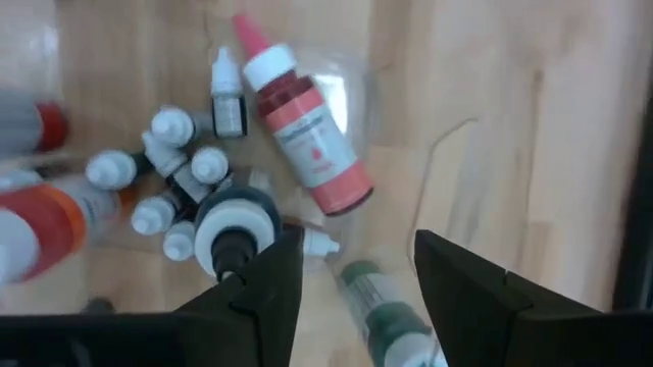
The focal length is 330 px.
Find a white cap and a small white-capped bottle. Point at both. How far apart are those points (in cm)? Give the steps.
White cap: at (272, 62), depth ≈ 16.8 cm
Small white-capped bottle: at (228, 98), depth ≈ 17.9 cm
Difference in the image plane ≈ 3.0 cm
Depth difference = 17.9 - 16.8 = 1.1 cm
Distance = √(difference in the image plane² + depth difference²) = √(3.0² + 1.1²) = 3.2 cm
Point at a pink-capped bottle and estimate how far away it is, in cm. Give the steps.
Pixel: (293, 110)
Edge pixels: (268, 128), (320, 96)
Size in pixels = √((320 - 268)² + (128 - 96)²) = 61 px
Physical size ≈ 3.3 cm
Distance from the camera = focal length × physical size / size in pixels = 330 × 3.3 / 61 = 17.9 cm
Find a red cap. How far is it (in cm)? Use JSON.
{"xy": [255, 41], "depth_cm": 17.2}
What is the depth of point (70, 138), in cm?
18.5
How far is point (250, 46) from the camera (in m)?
0.17
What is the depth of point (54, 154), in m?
0.18
